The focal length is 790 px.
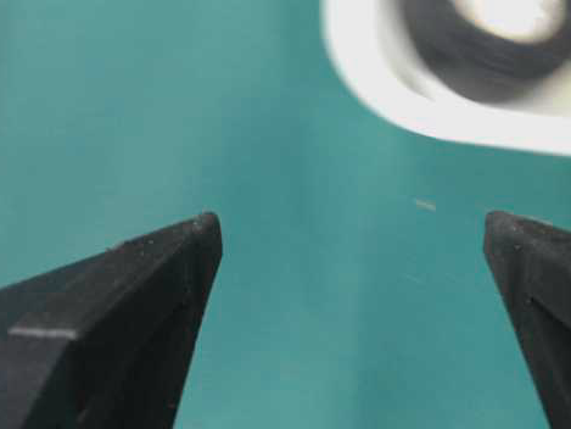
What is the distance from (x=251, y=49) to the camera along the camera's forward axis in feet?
0.898

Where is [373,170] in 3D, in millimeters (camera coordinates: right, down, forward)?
(30, -15, 270)

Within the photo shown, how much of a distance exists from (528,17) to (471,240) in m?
0.083

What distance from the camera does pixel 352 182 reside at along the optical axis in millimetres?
268

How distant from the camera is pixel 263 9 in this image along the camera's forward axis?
279 mm

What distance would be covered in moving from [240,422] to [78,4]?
0.480 ft

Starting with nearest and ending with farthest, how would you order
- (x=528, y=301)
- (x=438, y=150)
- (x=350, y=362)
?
1. (x=528, y=301)
2. (x=350, y=362)
3. (x=438, y=150)

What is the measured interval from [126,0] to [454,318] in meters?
0.154

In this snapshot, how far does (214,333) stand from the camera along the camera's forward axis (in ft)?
0.805

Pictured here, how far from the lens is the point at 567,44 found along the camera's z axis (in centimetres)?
27.4

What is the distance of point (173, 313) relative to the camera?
0.428ft

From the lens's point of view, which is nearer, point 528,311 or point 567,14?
point 528,311

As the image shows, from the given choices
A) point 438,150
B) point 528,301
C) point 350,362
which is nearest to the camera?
point 528,301

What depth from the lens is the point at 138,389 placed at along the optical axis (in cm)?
12.5

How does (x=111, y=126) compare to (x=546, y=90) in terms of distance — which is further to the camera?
(x=546, y=90)

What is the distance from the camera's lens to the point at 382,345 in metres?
0.254

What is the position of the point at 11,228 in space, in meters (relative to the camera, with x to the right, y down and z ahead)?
(-0.083, 0.004, 0.243)

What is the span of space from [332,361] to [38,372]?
6.91 inches

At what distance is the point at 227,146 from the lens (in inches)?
10.33

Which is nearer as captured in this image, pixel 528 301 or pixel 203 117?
pixel 528 301

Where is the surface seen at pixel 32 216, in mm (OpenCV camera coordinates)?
(-77, 1, 245)

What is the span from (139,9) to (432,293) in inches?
5.42

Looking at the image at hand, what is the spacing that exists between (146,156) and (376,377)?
4.02 inches
